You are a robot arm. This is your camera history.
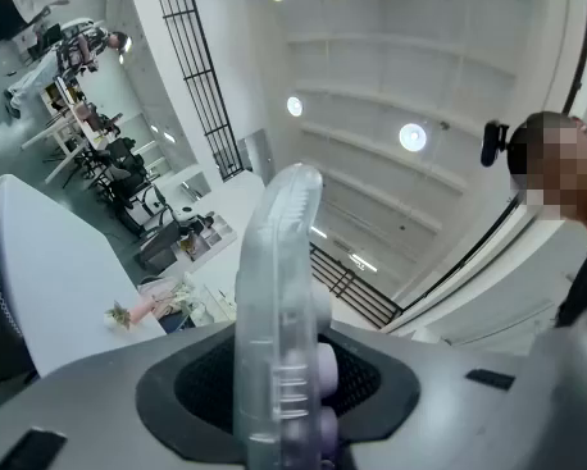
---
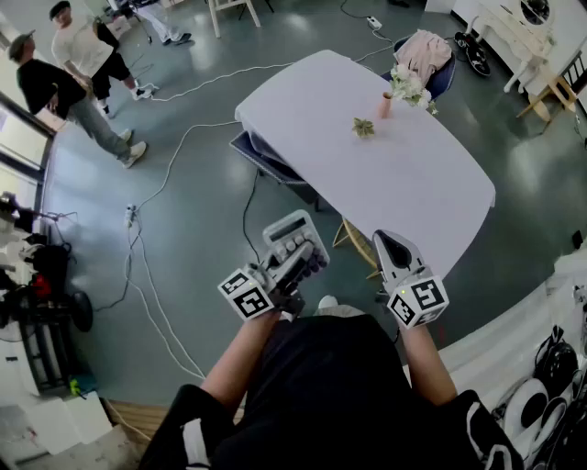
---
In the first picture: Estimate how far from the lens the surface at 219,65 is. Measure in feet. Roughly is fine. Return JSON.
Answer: {"answer_ft": 11}
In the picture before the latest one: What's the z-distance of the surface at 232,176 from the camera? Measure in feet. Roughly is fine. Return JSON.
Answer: {"answer_ft": 19}
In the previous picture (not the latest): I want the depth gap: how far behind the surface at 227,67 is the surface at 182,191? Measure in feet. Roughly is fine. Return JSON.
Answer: {"answer_ft": 5}
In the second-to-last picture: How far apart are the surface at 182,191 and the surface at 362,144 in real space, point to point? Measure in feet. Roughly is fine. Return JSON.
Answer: {"answer_ft": 18}
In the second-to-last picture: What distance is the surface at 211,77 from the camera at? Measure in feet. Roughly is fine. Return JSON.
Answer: {"answer_ft": 11}
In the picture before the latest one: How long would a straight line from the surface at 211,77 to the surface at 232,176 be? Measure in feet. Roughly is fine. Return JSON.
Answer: {"answer_ft": 9}
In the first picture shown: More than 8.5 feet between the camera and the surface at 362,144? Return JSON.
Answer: {"answer": true}
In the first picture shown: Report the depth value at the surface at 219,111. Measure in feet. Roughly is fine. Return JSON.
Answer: {"answer_ft": 14}
